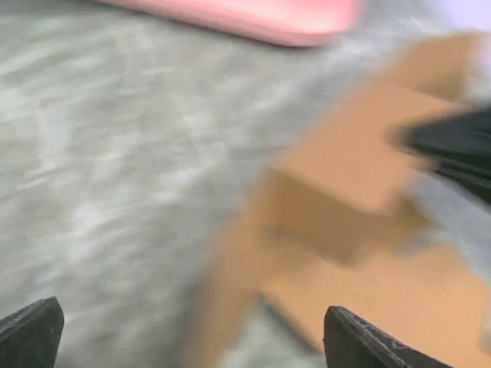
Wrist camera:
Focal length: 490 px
How far are you from the cardboard at column 319, row 231? Measure from the fingertips. Use mm. Digits only.
=> 116
